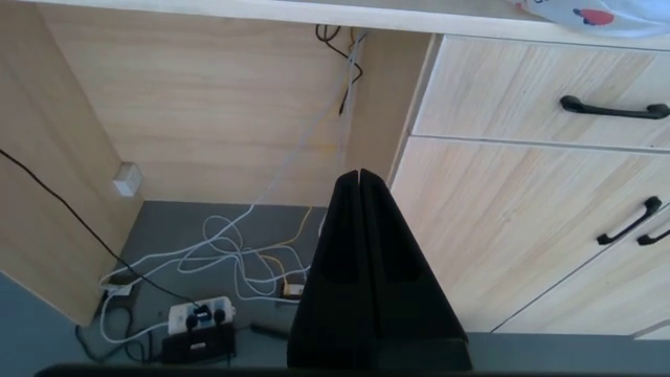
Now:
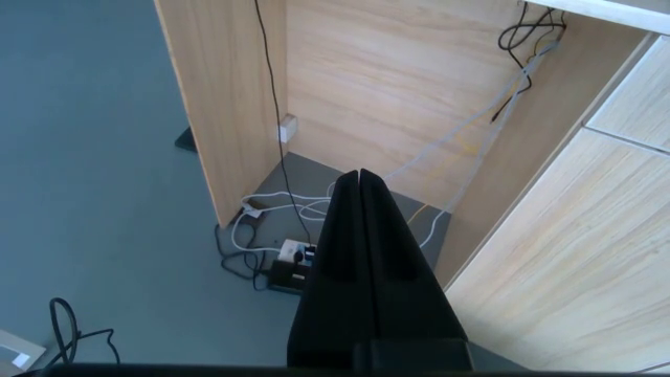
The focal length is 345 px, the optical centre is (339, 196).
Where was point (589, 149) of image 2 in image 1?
[425, 153]
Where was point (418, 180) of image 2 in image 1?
[294, 187]
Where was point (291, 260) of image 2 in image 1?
[184, 329]
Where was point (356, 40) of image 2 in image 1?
[163, 64]
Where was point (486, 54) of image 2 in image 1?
[308, 50]
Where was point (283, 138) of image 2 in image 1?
[126, 193]
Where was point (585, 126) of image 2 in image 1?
[412, 134]
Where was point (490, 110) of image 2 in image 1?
[334, 103]
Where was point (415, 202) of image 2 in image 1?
[300, 208]
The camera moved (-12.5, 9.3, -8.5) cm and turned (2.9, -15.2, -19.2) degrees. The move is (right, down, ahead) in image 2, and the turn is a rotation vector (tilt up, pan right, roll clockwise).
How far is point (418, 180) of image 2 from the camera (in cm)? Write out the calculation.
Same point in image 1: (294, 187)
Lens distortion: small
Without the rotation = (294, 187) rotated by (-2.9, 15.2, 19.2) degrees = (387, 205)
Disparity in x = 387 - 418 = -31 px
Pixels from centre = 387 - 339 = 48 px
Depth = (focal length * move right - pixels from centre * move ahead) / disparity = (345 * (-12.5) - 48 * (-8.5)) / (-31) = (-4312.5 - (-408)) / (-31) = -3904.5 / (-31) = 126.0 cm
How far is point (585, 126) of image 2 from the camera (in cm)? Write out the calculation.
Same point in image 1: (412, 134)
Lens distortion: small
Without the rotation = (412, 134) rotated by (-2.9, 15.2, 19.2) degrees = (529, 192)
Disparity in y = 192 - 126 = 66 px
Pixels from centre = 192 - 196 = -4 px
Depth = (focal length * move down - pixels from centre * move ahead) / disparity = (345 * 9.3 - (-4) * (-8.5)) / 66 = (3208.5 - 34) / 66 = 3174.5 / 66 = 48.1 cm
